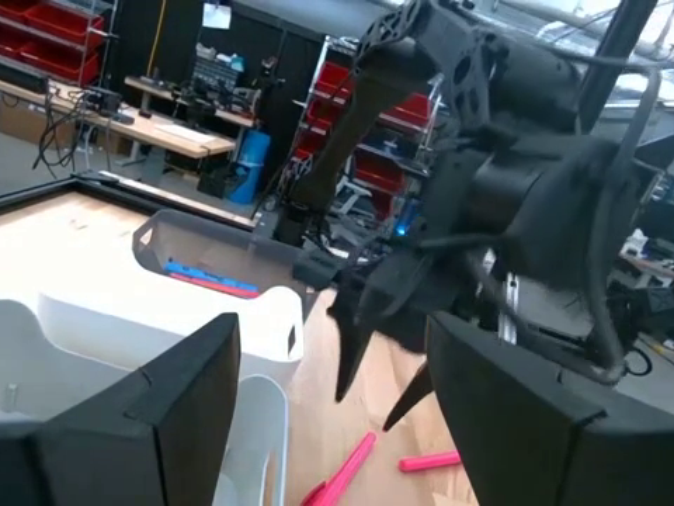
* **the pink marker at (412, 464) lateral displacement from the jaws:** right 9 centimeters
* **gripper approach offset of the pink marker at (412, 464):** 20 centimeters
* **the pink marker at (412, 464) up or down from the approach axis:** down
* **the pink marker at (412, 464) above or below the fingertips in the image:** below
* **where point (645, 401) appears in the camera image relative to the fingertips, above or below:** below
